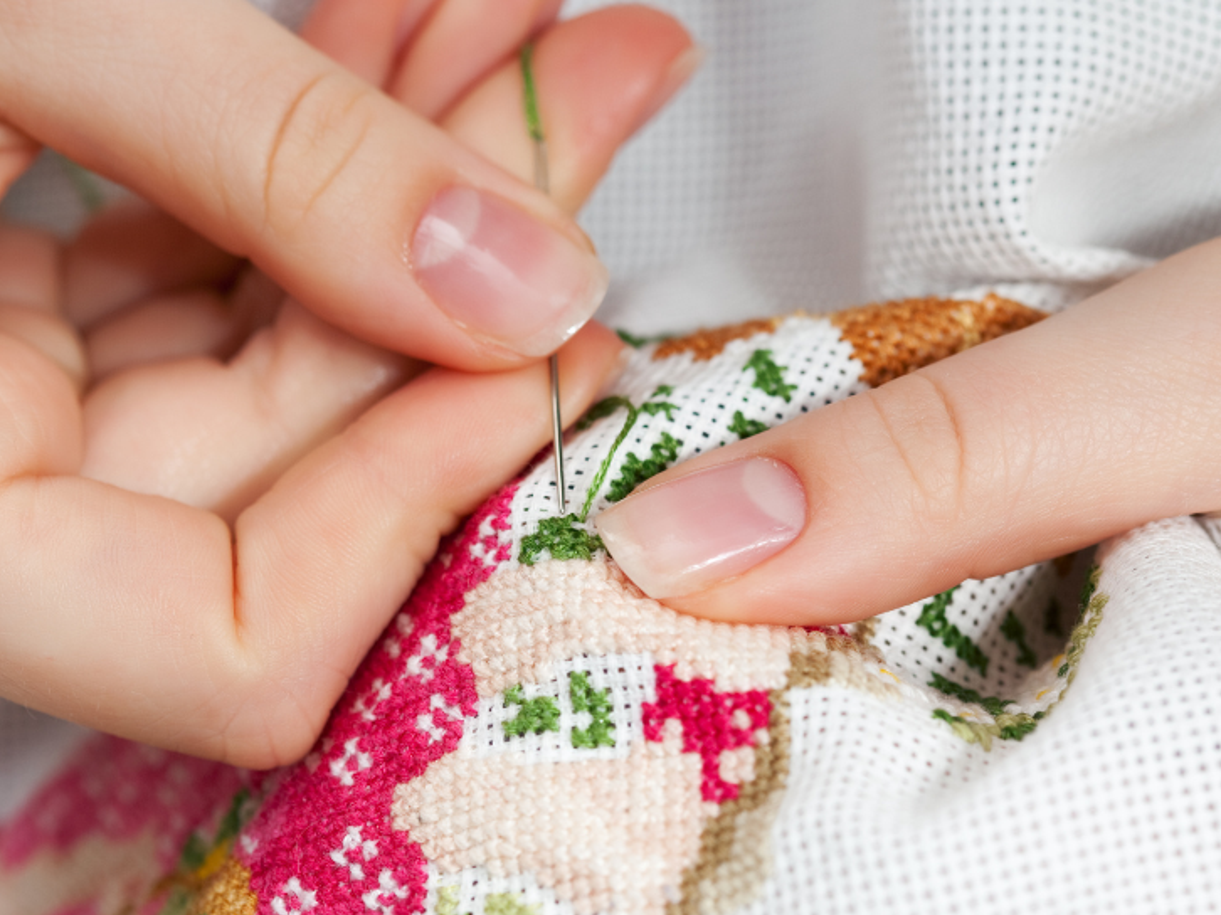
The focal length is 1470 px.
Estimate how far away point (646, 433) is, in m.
0.10
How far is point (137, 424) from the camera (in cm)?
11.4
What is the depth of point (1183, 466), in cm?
9.5
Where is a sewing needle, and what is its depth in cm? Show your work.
Position in the image: (542, 187)
Edge pixels: (528, 46), (562, 513)
Size in pixels = sqrt((562 - 528)**2 + (513 - 46)**2) = 468 px
Actual size ~ 3.7 cm
Depth = focal length * actual size / size in pixels = 1470 * 3.7 / 468 = 11.6 cm
